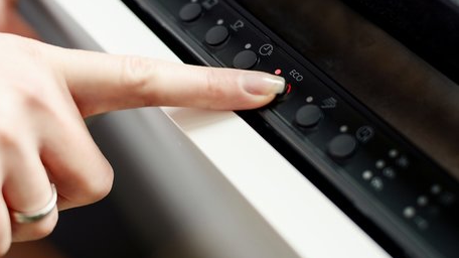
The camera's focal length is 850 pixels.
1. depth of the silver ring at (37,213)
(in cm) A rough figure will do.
Depth: 29 cm.
